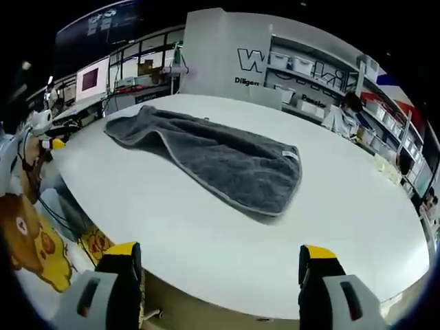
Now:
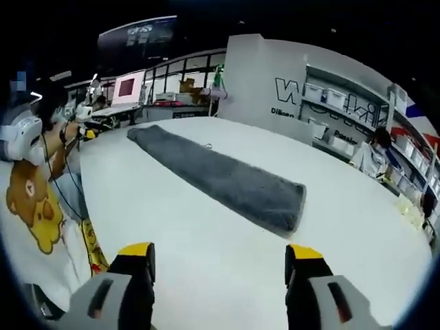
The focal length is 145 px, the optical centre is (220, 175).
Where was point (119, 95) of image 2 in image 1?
[83, 89]
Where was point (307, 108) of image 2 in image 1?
[272, 75]
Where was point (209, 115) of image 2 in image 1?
[171, 93]
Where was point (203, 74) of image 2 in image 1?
[161, 53]
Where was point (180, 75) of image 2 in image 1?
[136, 58]
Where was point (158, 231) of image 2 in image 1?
[194, 221]
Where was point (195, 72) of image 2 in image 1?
[152, 53]
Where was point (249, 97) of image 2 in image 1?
[212, 70]
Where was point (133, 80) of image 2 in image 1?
[96, 70]
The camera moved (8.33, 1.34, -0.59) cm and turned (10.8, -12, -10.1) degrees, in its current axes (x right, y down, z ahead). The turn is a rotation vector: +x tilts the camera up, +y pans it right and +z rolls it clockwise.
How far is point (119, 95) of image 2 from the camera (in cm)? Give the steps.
Same point in image 1: (83, 89)
Lens distortion: too large to triangulate
Depth ≈ 70.7 cm
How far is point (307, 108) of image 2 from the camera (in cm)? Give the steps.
Same point in image 1: (272, 75)
Lens distortion: too large to triangulate
Depth ≈ 214.1 cm
